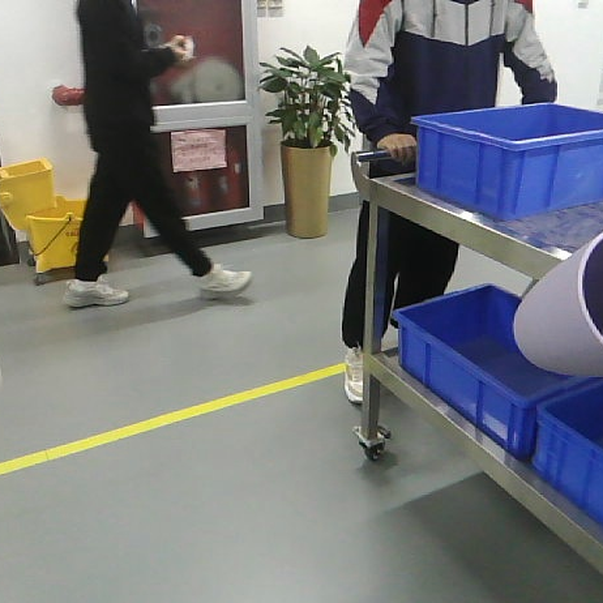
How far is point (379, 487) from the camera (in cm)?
190.0
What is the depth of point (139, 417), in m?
2.226
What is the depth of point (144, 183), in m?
2.656
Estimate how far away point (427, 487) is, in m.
1.899
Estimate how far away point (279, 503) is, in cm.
182.9
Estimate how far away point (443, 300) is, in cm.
177.6
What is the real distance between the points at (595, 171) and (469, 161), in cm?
31.6
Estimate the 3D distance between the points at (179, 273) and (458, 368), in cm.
166.6
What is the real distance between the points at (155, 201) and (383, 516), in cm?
166.3
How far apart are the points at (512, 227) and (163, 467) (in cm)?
126.4
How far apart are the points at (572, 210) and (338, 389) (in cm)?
107.8
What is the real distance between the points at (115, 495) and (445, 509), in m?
0.943
